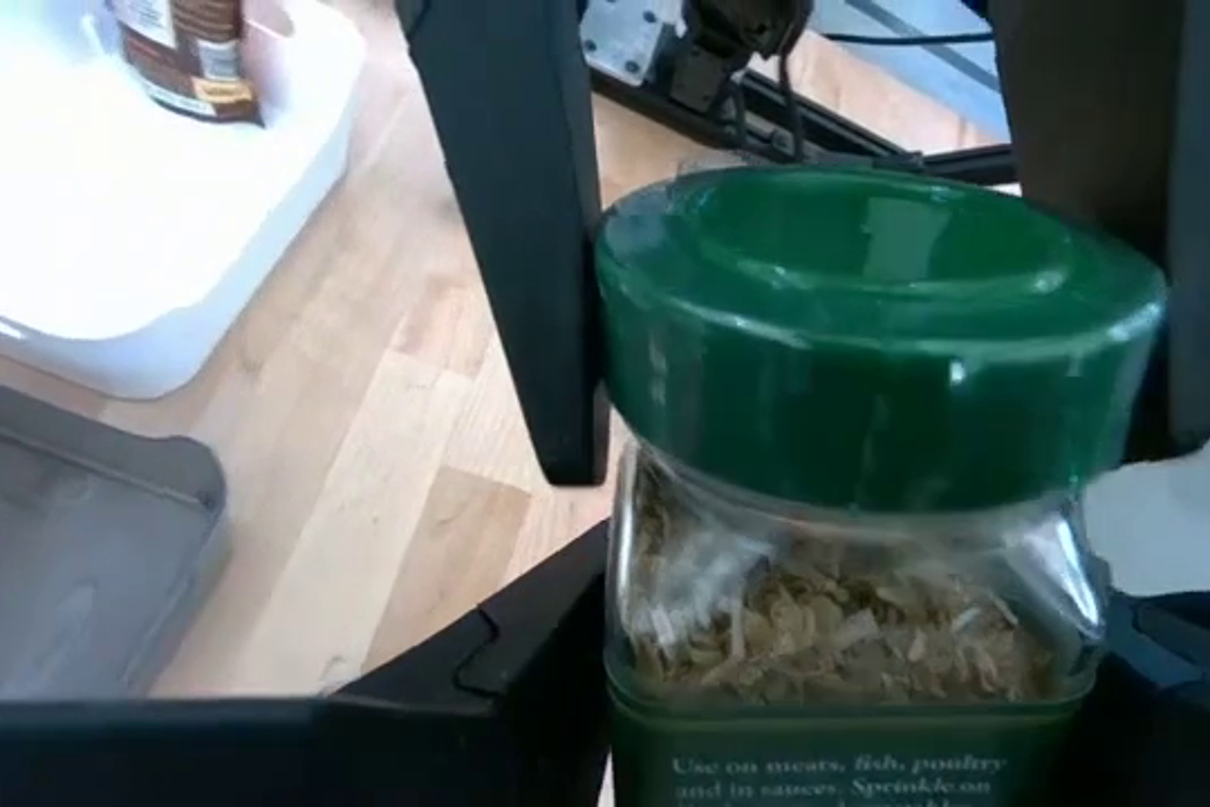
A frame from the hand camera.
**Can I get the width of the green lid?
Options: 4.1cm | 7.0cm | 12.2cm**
4.1cm

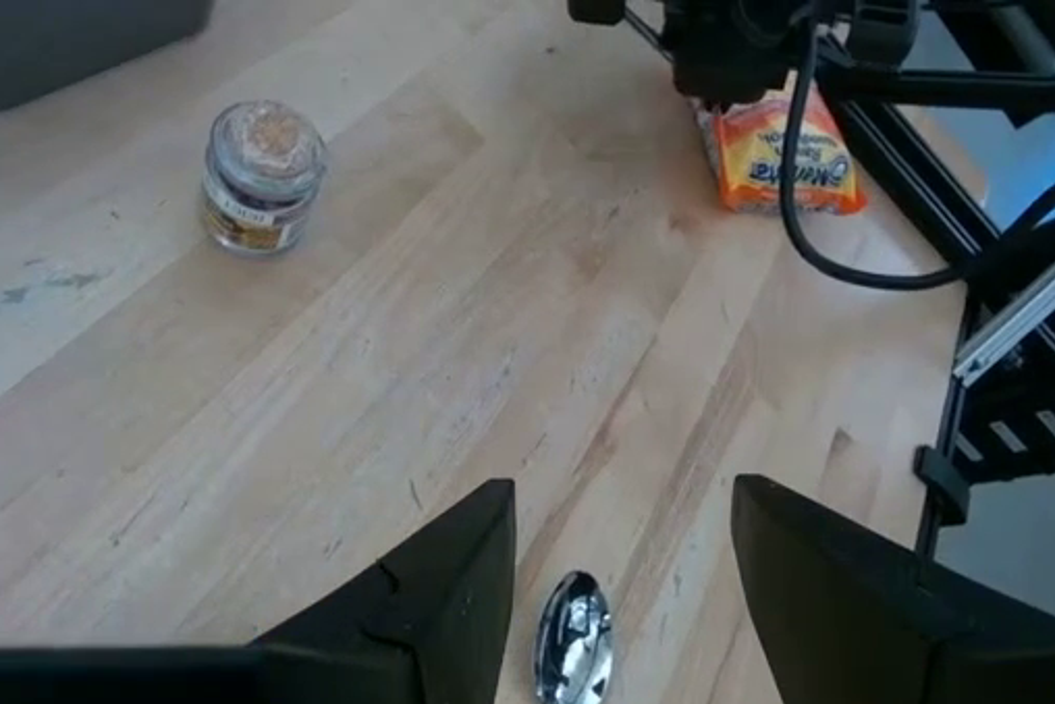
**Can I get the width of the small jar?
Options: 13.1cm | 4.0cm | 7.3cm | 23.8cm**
4.0cm

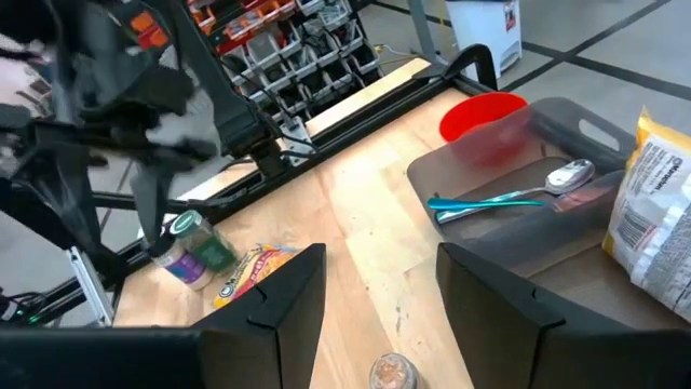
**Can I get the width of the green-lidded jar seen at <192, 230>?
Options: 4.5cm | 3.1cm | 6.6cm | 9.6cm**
4.5cm

